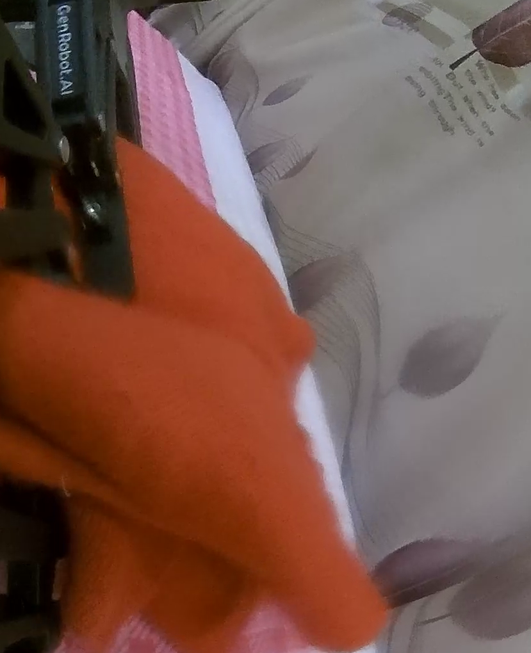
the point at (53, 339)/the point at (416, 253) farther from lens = The point at (416, 253)
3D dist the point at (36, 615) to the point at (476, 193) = 41.7cm
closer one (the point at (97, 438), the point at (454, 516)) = The point at (97, 438)
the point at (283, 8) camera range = 66.7cm
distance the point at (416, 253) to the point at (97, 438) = 36.2cm
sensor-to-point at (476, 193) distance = 37.5cm
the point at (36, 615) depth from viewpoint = 6.3cm
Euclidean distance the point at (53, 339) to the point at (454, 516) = 28.1cm
